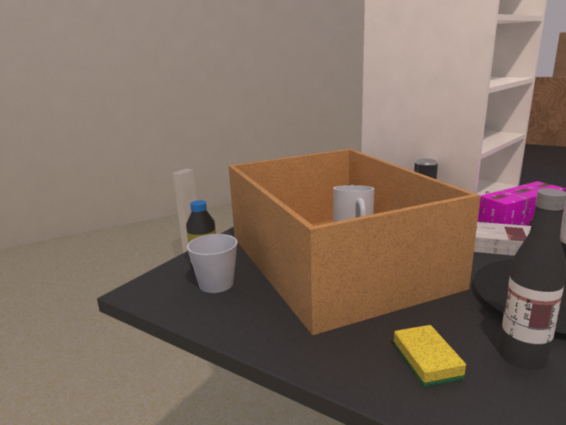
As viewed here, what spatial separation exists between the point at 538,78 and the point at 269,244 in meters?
1.457

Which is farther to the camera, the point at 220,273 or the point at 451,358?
the point at 220,273

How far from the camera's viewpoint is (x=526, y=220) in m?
1.002

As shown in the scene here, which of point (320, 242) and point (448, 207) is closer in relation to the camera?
point (320, 242)

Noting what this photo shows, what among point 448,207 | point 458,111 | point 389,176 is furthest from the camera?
point 458,111

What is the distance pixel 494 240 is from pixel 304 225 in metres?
0.466

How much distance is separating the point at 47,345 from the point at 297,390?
2.044 meters

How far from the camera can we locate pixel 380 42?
109.7 centimetres

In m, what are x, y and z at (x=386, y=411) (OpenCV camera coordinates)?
(0.121, 0.233, 0.521)

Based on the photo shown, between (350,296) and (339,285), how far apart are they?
0.096ft

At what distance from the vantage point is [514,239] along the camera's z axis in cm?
87.1

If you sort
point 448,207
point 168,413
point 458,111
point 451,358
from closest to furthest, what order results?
point 451,358 → point 448,207 → point 458,111 → point 168,413

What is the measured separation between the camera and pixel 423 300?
732 mm

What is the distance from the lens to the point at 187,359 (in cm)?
204.7

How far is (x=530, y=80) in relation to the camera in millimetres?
1138

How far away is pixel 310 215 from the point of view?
1.059 meters

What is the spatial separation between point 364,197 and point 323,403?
35.6 cm

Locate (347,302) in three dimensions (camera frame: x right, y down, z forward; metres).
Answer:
(0.097, 0.136, 0.670)

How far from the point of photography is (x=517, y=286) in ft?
1.825

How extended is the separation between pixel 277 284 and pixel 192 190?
1.596m

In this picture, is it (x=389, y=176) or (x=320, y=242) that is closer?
(x=320, y=242)

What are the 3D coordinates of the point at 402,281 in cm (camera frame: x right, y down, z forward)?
(18.7, 10.8, 70.0)

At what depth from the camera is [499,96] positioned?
1220mm
